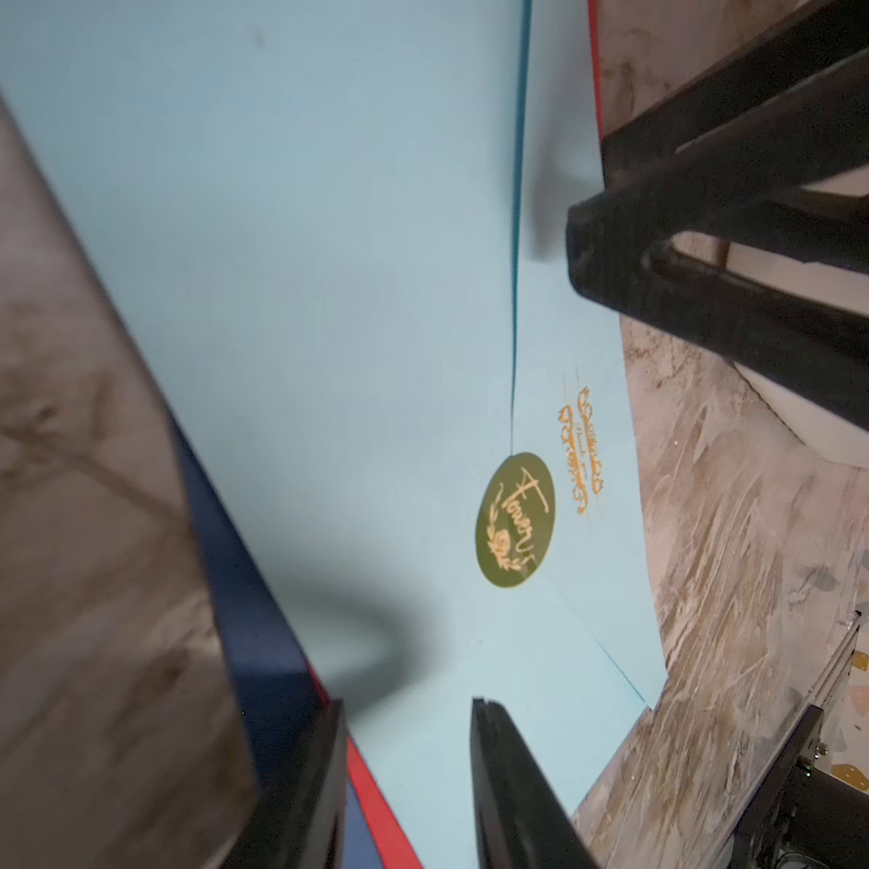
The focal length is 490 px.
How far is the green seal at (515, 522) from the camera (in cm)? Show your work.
Physical size ≈ 3.2 cm
Opposite edges: (508, 587), (523, 453)
Size in pixels = √((523 − 508)² + (587 − 453)²) = 135 px
Distance from the camera = focal length × physical size / size in pixels = 490 × 3.2 / 135 = 11.6 cm
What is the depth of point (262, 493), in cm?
7.8
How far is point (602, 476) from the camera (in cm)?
14.4
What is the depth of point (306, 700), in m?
0.090
